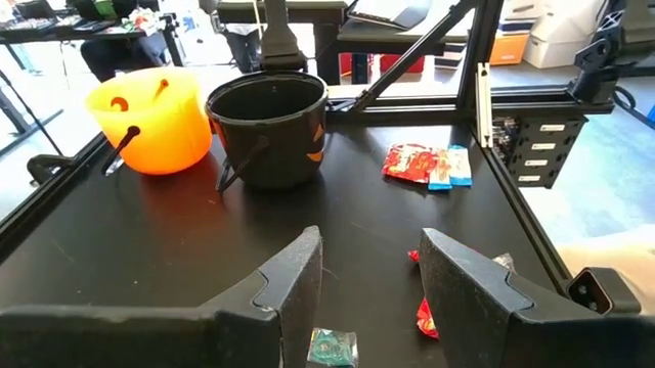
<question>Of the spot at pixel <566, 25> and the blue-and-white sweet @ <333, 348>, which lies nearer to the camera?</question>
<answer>The blue-and-white sweet @ <333, 348></answer>
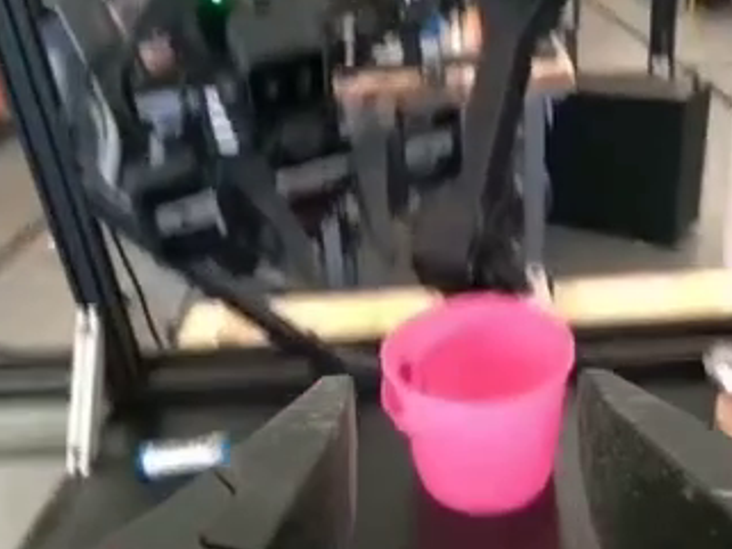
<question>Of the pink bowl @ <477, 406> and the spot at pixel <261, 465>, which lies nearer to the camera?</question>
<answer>The spot at pixel <261, 465></answer>
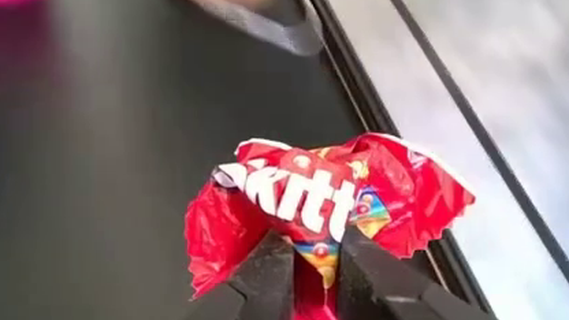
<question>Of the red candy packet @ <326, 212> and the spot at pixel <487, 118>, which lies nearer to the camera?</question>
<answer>The red candy packet @ <326, 212></answer>
